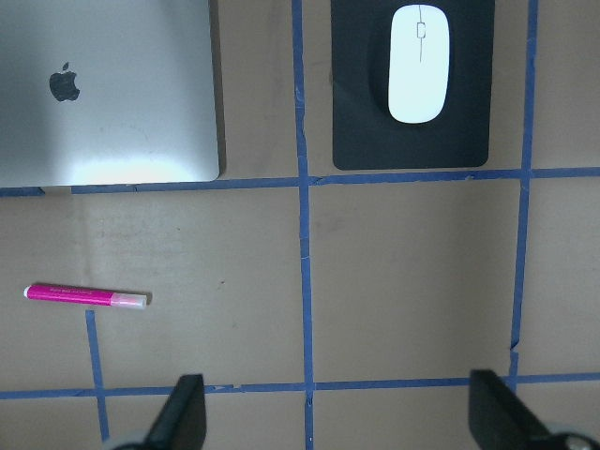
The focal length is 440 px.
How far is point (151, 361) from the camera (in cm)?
50.9
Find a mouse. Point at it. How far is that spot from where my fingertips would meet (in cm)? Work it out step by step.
Where the fingertips would meet: pixel (333, 382), depth: about 16.0 cm
Mouse: pixel (419, 37), depth: about 42.1 cm
Forward = object depth - fingertip depth = 42.1 - 16.0 = 26.1 cm
Right of the fingertips: about 10.2 cm
Down from the fingertips: about -23.9 cm
Total distance = sqrt(forward^2 + right^2 + down^2) = sqrt(26.1^2 + 10.2^2 + (-23.9)^2) = 36.8 cm
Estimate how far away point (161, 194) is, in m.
0.472
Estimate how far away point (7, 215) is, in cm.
47.6
